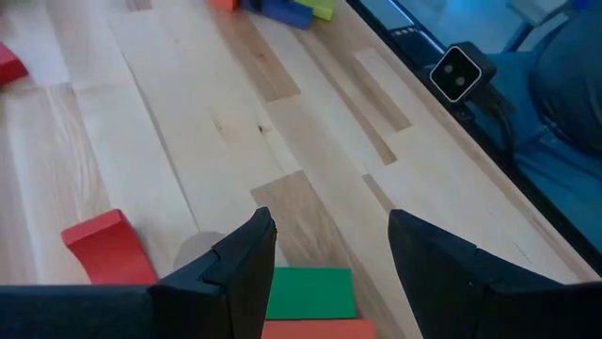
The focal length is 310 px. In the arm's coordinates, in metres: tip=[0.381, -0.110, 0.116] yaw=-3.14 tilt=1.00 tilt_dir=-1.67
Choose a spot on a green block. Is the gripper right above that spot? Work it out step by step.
Green block: at (310, 292)
Going straight down, the gripper lands at: (297, 294)
Gap right in the image ≈ 0.008 m
Gap up in the image ≈ 0.002 m
Image right, in the arm's axes = (cos(yaw), sin(yaw)) = (cos(-3.14), sin(-3.14)) = (-1.000, -0.002)
Image up, in the arm's axes = (-sin(yaw), cos(yaw)) = (0.002, -1.000)
Move = gap right * image right + gap up * image up = 0.008 * (-1.000, -0.002) + 0.002 * (0.002, -1.000) = (-0.008, -0.002) m
Target = tip + move = (0.381, -0.110) + (-0.008, -0.002) = (0.373, -0.112) m
Distance to move = sqrt((-0.008)^2 + (-0.002)^2) = 0.008 m
Lined up (within 0.02 m)? 0.008 < 0.02, so yes
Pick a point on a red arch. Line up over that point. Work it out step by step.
Red arch: at (107, 250)
Going straight down, the gripper lands at: (297, 294)
Gap right in the image ≈ -0.109 m
Gap up in the image ≈ 0.016 m
Image right, in the arm's axes = (cos(yaw), sin(yaw)) = (cos(-3.14), sin(-3.14)) = (-1.000, -0.002)
Image up, in the arm's axes = (-sin(yaw), cos(yaw)) = (0.002, -1.000)
Move = gap right * image right + gap up * image up = -0.109 * (-1.000, -0.002) + 0.016 * (0.002, -1.000) = (0.109, -0.016) m
Target = tip + move = (0.381, -0.110) + (0.109, -0.016) = (0.490, -0.126) m
Distance to move = sqrt(0.109^2 + (-0.016)^2) = 0.110 m
Lined up to begin with (within 0.02 m)? 0.110 >= 0.02, so no
